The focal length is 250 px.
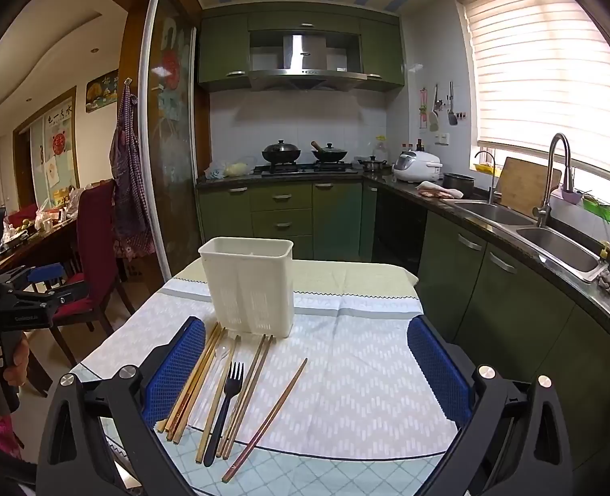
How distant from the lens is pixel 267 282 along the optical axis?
0.35 metres

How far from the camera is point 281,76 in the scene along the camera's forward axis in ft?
5.21

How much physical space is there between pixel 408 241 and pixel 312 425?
116.9 centimetres

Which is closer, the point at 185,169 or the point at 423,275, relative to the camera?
the point at 423,275

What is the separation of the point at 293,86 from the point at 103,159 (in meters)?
2.17

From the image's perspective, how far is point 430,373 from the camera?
7.8 centimetres

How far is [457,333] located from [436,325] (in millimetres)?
169

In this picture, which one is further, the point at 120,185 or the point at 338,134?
the point at 338,134

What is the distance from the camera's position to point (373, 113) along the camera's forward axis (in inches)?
85.10

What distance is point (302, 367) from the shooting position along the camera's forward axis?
0.34 meters

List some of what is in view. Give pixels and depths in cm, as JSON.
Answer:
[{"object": "fork", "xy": [225, 408], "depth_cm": 26.6}, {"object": "chopsticks", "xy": [197, 383], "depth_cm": 30.0}]

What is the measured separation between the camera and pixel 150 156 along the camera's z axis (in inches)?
39.42

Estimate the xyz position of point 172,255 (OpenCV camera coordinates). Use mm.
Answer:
(-764, 38, 1280)

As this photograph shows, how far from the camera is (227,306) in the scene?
0.39 m

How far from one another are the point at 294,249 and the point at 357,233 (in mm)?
546

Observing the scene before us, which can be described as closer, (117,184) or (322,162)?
(117,184)

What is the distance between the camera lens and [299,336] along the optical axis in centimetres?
40.3

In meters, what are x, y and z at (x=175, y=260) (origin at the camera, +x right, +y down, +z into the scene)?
(-0.766, 0.070, 1.322)
